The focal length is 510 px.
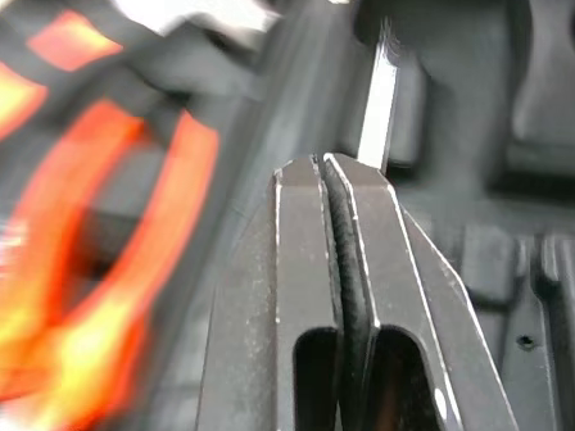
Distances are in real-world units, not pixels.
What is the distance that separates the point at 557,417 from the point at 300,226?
0.252ft

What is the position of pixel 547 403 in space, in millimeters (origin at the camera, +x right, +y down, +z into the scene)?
(55, 39, 107)

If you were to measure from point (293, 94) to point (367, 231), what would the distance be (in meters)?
0.100

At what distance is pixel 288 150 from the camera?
148mm

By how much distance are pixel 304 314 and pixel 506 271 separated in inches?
3.19

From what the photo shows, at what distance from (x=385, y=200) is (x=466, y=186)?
0.256 ft

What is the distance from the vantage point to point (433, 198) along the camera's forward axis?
0.457ft

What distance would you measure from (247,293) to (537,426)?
79 mm

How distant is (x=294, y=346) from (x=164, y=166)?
10.4cm

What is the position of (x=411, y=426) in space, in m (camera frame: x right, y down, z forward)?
(0.014, 0.023, 0.057)

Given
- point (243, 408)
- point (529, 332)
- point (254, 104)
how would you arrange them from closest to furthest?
point (243, 408), point (529, 332), point (254, 104)

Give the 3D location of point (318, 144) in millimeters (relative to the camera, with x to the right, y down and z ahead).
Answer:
(9, -21, 148)

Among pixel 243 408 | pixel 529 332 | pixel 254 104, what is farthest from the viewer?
pixel 254 104

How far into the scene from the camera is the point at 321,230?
0.067m

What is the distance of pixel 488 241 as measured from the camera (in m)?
0.126

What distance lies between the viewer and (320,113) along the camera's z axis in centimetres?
15.4

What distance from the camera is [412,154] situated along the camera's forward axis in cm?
14.5

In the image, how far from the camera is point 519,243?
128 millimetres

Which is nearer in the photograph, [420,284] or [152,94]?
[420,284]

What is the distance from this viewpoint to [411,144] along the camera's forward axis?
147mm

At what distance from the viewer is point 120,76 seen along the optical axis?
0.567 feet

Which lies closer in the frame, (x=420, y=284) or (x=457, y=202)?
(x=420, y=284)

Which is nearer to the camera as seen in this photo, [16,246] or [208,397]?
[208,397]
